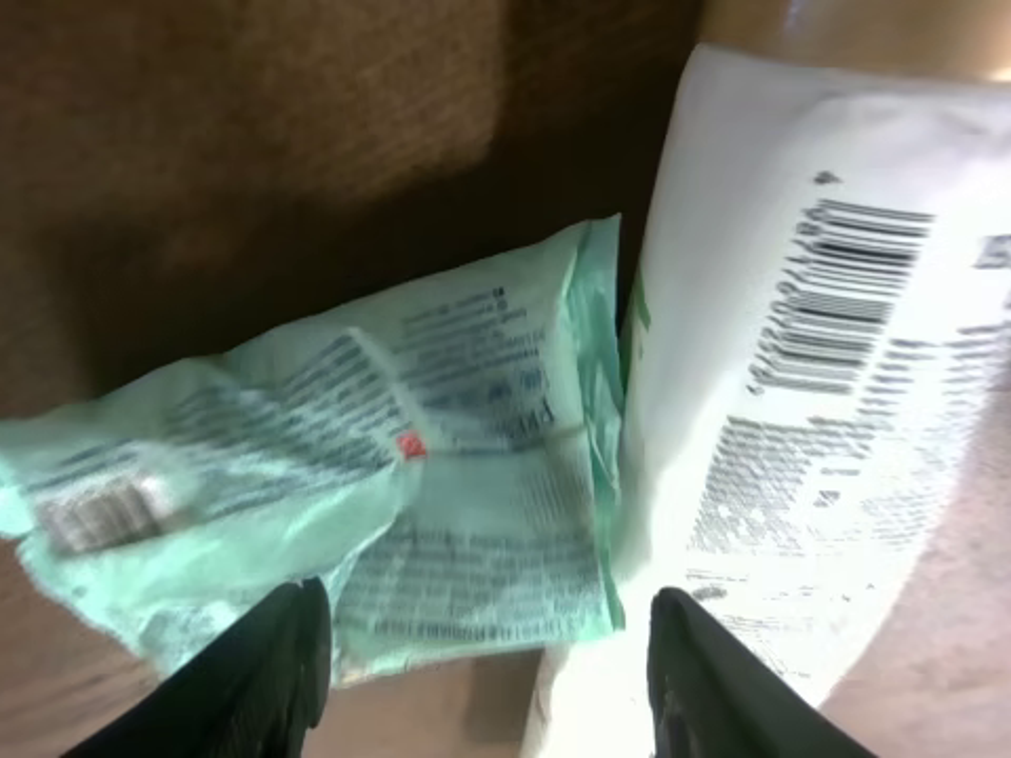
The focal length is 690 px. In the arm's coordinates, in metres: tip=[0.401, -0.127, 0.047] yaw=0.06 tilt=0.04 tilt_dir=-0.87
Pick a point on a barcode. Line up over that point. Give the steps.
Barcode: pixel (851, 262)
Spot straight below the gripper: (466, 515)
Offset right in the picture: about 0.045 m
Offset up in the picture: about 0.050 m
Picture right, in the arm's axes = (cos(yaw), sin(yaw)) = (cos(0.06), sin(0.06)) = (0.998, 0.060)
Picture up, in the arm's axes = (-sin(yaw), cos(yaw)) = (-0.060, 0.998)
Move = offset right * picture right + offset up * picture up = 0.045 * (0.998, 0.060) + 0.050 * (-0.060, 0.998) = (0.042, 0.053) m
Goal = tip + move = (0.401, -0.127) + (0.042, 0.053) = (0.443, -0.074) m
Length of the move = sqrt(0.042^2 + 0.053^2) = 0.068 m
Lined up before the move (within 0.02 m)? 0.068 >= 0.02, so no
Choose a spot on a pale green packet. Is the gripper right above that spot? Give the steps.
Pale green packet: pixel (375, 453)
Spot straight below the gripper: (466, 515)
Offset right in the picture: about -0.014 m
Offset up in the picture: about 0.010 m
Picture right, in the arm's axes = (cos(yaw), sin(yaw)) = (cos(0.06), sin(0.06)) = (0.998, 0.060)
Picture up, in the arm's axes = (-sin(yaw), cos(yaw)) = (-0.060, 0.998)
Move = offset right * picture right + offset up * picture up = -0.014 * (0.998, 0.060) + 0.010 * (-0.060, 0.998) = (-0.015, 0.009) m
Goal = tip + move = (0.401, -0.127) + (-0.015, 0.009) = (0.386, -0.118) m
Length of the move = sqrt((-0.015)^2 + 0.009^2) = 0.017 m
Lined up (within 0.02 m)? 0.017 < 0.02, so yes
